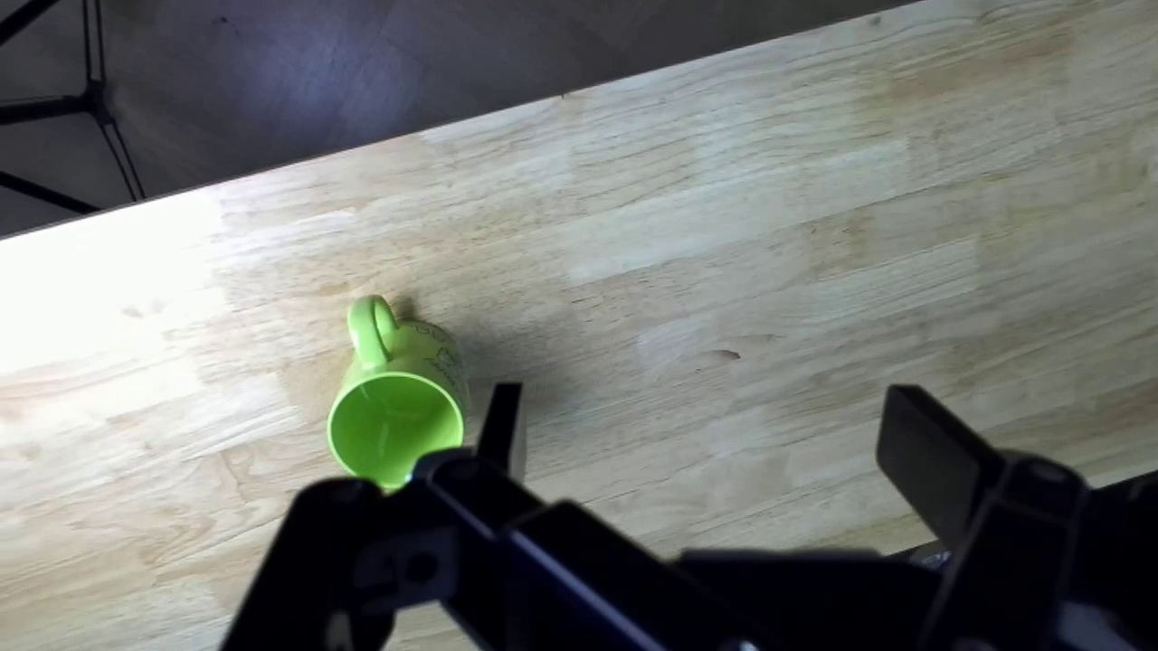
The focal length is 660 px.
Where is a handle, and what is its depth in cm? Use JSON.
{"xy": [372, 322], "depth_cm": 41.7}
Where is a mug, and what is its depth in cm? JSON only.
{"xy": [400, 405], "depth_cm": 51.6}
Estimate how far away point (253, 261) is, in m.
0.464
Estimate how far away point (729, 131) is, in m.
0.487
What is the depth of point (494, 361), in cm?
52.3
